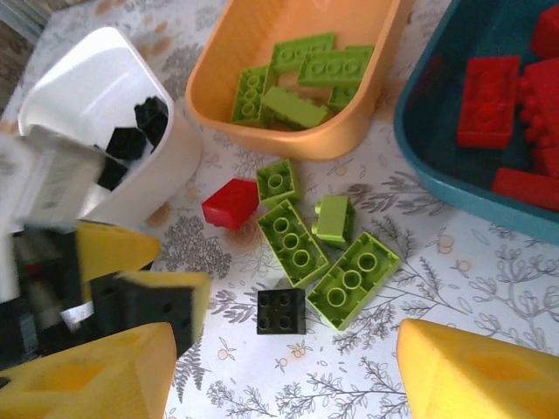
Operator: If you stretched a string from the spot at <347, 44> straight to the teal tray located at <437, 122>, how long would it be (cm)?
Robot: ~12.8 centimeters
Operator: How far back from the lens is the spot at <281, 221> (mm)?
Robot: Approximately 272 millimeters.
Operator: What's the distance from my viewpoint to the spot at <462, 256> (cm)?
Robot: Depth: 23.2 centimeters.
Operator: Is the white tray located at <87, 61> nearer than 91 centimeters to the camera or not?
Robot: Yes
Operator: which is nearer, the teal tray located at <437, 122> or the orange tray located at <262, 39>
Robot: Closer: the teal tray
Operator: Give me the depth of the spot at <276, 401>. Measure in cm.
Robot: 24.4 centimeters.
